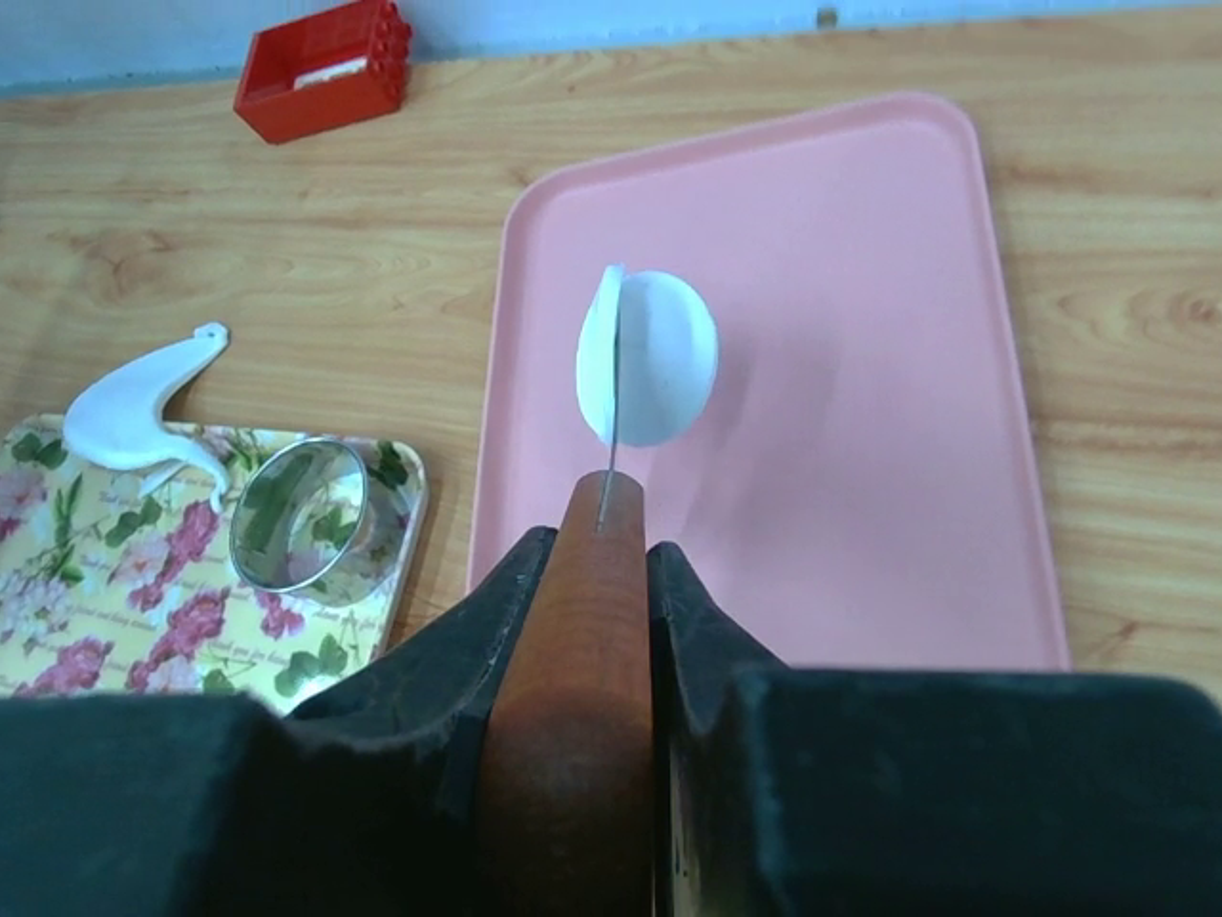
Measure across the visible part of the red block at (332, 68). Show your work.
Actual span ≈ 11.0 cm
Opposite edges: (235, 100), (408, 45)
Span in the image = sqrt((408 - 235)^2 + (100 - 45)^2) = 182 px
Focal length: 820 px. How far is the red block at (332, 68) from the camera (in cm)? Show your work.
Distance from the camera = focal length * actual span / span in the image = 820 * 11.0 / 182 = 49.6 cm
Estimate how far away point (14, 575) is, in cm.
44.2
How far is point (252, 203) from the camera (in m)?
0.50
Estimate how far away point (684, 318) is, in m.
0.28
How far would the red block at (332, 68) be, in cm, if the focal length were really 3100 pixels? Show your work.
Distance from the camera = focal length * actual span / span in the image = 3100 * 11.0 / 182 = 187.4 cm
